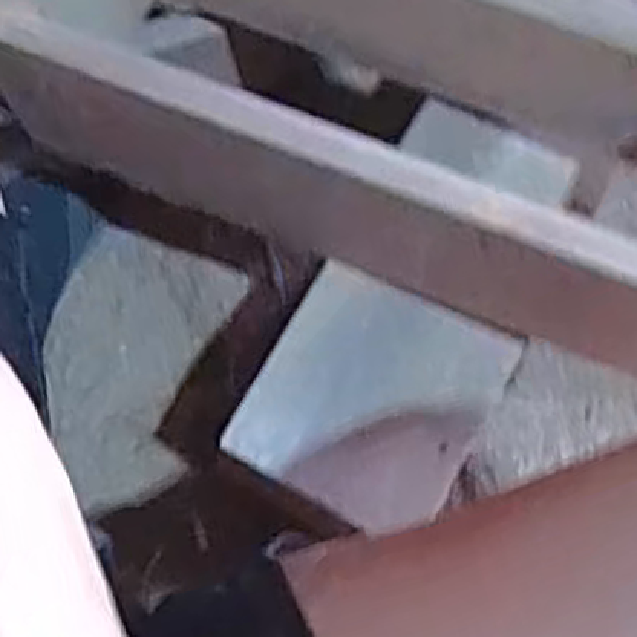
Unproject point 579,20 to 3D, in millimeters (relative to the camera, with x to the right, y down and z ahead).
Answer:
(133, -152, 546)

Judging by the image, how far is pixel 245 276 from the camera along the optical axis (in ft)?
2.564

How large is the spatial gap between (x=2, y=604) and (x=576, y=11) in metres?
0.417

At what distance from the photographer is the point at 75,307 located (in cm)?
79.3

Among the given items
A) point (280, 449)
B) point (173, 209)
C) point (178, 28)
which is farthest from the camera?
point (173, 209)

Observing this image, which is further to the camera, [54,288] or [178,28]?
[54,288]

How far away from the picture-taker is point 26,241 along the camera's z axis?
78.7 cm

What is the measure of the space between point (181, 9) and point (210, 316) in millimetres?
215

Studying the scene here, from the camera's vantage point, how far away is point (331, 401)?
2.057ft

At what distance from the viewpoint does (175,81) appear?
54.1 cm

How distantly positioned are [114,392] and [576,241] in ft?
1.308

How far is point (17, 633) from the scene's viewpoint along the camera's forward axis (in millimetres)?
266

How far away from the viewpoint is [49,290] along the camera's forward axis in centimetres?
79.6

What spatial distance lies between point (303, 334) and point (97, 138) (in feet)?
0.531

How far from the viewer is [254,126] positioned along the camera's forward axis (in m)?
0.529

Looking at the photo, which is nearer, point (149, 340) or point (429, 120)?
point (429, 120)

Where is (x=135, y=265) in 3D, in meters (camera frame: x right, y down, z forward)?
(-0.133, -0.039, 0.794)

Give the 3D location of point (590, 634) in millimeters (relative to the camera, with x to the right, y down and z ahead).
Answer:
(79, 92, 314)

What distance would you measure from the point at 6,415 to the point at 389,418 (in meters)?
0.351

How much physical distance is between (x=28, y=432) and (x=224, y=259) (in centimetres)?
49.5

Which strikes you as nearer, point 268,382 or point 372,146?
point 372,146

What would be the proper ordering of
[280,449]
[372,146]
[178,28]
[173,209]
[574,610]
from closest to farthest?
[574,610], [372,146], [280,449], [178,28], [173,209]

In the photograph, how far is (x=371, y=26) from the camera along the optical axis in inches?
24.85
